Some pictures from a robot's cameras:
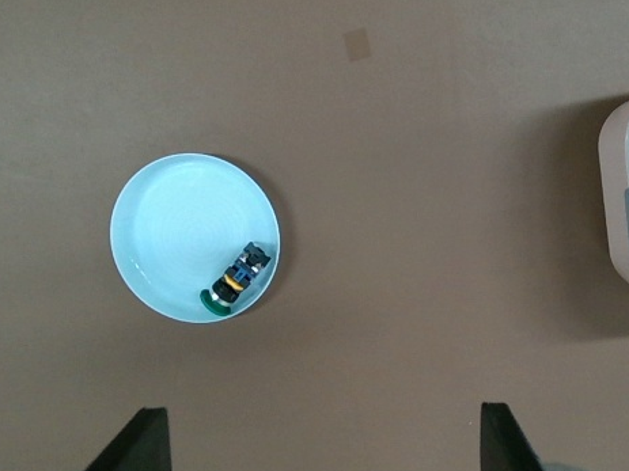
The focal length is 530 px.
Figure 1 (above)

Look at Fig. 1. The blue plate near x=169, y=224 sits 23.4 inches from the camera.
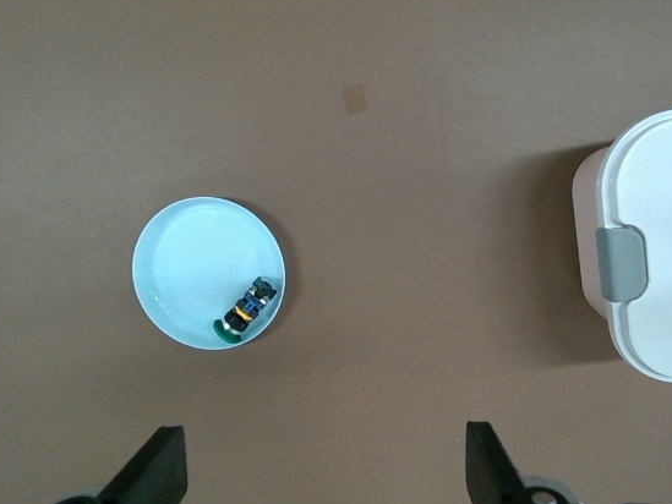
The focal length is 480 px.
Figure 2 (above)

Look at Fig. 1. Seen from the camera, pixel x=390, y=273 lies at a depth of 22.4 inches.
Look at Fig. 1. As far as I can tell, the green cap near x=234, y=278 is 21.9 inches from the camera.
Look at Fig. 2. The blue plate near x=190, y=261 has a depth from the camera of 23.1 inches.
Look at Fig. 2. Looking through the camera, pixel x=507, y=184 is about 21.0 inches away.
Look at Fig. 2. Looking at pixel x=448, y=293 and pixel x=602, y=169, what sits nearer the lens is pixel x=602, y=169.
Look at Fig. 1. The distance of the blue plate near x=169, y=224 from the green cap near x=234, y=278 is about 4.1 inches.
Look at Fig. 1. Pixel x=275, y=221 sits 22.0 inches from the camera.
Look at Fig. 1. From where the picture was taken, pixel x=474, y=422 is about 23.2 inches away.
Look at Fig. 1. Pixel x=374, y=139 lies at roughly 21.5 inches from the camera.
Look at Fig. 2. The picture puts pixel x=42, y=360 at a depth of 24.8 inches.
